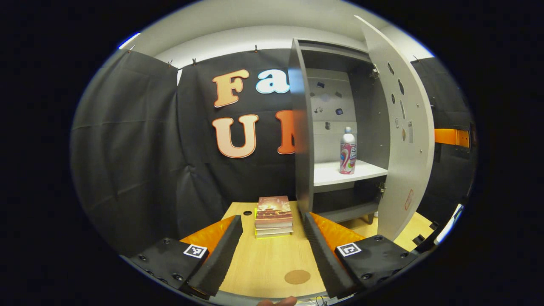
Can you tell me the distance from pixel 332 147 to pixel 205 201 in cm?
98.3

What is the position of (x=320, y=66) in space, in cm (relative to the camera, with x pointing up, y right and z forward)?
(56.7, 26.0, 58.8)

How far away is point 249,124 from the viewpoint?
855mm

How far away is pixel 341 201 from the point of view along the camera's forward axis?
0.580m

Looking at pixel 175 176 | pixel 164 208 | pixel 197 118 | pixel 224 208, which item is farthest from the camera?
pixel 224 208

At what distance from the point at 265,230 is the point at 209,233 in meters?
0.525

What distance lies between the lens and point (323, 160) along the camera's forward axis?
2.329 ft

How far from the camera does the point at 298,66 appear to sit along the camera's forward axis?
37.2cm

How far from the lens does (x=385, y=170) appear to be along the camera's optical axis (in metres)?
0.436

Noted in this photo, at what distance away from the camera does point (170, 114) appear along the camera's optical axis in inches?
27.19

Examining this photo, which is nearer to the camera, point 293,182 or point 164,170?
point 164,170

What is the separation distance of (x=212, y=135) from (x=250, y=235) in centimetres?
75.7

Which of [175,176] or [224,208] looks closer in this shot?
[175,176]

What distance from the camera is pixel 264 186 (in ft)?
3.060

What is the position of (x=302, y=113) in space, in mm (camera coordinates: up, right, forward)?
(165, 95, 448)

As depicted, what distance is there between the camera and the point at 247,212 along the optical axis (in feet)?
2.593

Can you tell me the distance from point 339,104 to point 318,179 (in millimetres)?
521

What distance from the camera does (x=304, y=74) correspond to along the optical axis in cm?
35.8

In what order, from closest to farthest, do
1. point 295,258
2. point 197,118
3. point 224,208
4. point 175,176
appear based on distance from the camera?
point 295,258 → point 175,176 → point 197,118 → point 224,208

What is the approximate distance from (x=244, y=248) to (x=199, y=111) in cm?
100.4

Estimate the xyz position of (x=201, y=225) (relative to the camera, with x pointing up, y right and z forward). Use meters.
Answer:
(-0.605, -0.555, 0.798)

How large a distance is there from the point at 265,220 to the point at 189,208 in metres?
0.610
